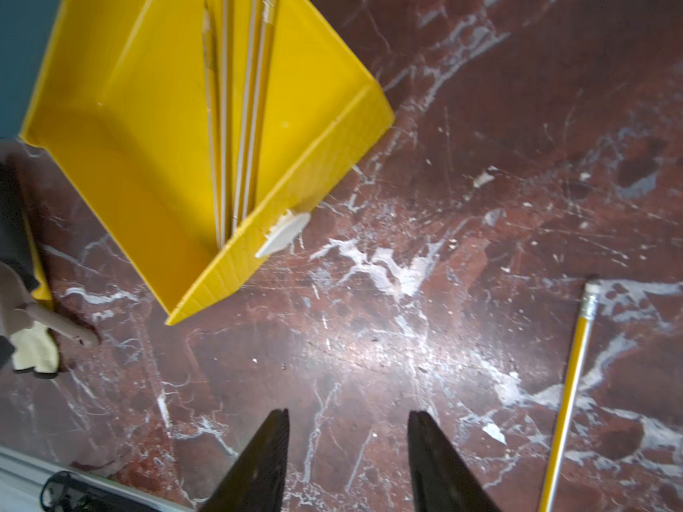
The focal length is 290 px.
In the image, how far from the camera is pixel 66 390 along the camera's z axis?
37.3cm

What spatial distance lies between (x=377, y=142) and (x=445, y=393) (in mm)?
171

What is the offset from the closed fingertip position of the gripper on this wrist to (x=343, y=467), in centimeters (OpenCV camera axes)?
(-0.1, 11.8, 15.1)

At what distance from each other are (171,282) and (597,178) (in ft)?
0.909

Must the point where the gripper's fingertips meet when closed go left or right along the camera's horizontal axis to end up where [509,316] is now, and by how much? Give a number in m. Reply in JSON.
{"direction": "right", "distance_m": 0.105}

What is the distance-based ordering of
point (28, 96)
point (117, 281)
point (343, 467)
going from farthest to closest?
1. point (117, 281)
2. point (343, 467)
3. point (28, 96)

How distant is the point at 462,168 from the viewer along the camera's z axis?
176 mm

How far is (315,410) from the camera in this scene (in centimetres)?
24.6

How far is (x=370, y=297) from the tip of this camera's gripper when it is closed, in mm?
120

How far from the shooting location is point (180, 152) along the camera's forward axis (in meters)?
0.240

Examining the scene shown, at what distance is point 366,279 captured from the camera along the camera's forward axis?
21.0 cm

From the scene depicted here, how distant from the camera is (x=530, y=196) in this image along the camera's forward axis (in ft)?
0.548

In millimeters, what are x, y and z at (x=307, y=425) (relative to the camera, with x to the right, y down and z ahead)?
(-29, 138, 251)

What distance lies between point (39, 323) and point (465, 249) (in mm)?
481

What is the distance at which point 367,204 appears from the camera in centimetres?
20.1

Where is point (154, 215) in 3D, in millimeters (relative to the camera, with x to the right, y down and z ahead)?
(-152, -31, 238)

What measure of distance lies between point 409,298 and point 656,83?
0.545ft

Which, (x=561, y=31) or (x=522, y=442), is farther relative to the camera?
(x=522, y=442)

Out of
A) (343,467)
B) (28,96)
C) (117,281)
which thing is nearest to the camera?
(28,96)

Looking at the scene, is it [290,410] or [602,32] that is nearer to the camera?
[602,32]

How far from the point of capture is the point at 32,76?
0.173 metres

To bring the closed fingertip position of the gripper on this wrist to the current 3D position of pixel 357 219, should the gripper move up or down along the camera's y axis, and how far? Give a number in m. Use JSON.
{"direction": "up", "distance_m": 0.075}

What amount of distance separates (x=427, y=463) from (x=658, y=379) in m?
0.182

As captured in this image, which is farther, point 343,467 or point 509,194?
point 343,467

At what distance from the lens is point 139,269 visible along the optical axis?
0.200 metres

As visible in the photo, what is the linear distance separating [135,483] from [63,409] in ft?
0.445

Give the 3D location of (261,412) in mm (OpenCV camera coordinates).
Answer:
(-73, 135, 267)
